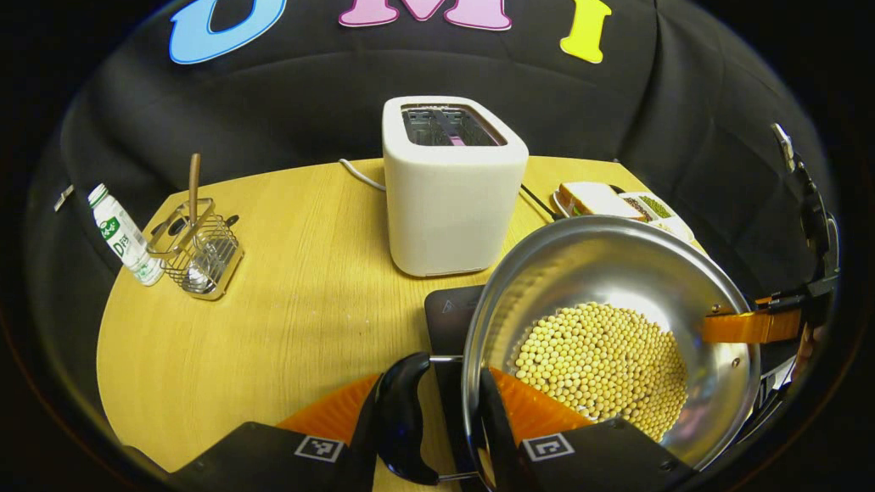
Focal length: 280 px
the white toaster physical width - 11.4 cm
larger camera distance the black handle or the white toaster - The white toaster
